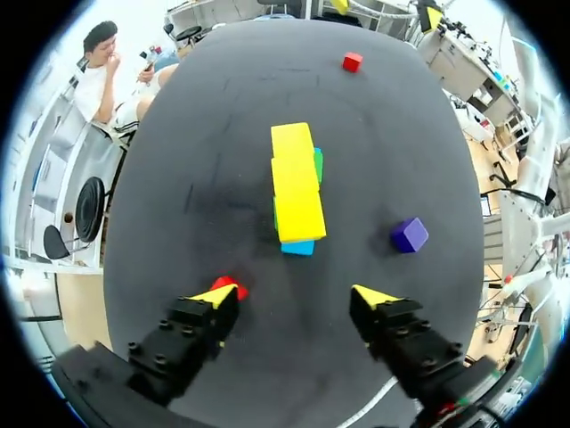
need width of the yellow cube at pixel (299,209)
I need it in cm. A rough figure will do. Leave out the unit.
3

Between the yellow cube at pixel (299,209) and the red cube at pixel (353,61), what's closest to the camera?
yellow cube

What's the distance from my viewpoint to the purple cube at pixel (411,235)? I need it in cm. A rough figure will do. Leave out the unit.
18

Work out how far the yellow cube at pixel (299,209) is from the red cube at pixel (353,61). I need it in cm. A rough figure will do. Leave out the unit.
33

